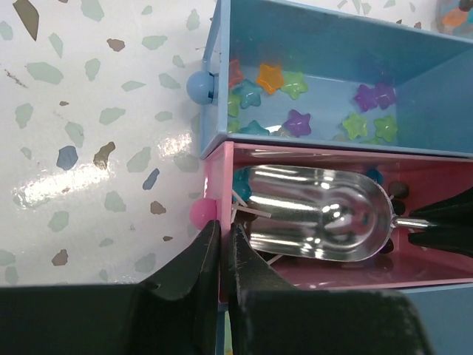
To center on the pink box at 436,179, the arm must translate right.
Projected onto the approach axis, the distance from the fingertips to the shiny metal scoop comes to 2.2 centimetres.
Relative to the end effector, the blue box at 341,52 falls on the right.
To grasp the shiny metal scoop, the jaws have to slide right.
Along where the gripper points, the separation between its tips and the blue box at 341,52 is 11.0 centimetres.
